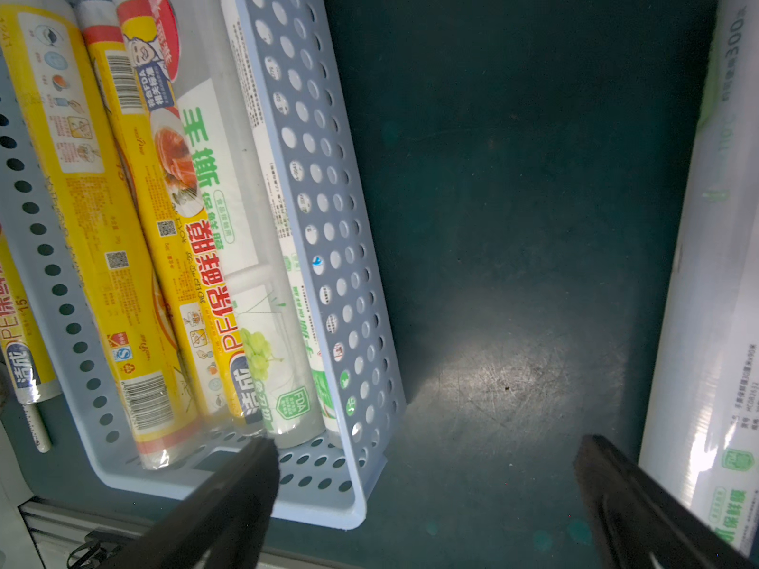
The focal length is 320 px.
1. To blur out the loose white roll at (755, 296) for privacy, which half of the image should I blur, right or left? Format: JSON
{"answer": "right"}
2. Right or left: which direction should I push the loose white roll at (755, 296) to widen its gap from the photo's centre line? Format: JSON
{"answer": "right"}
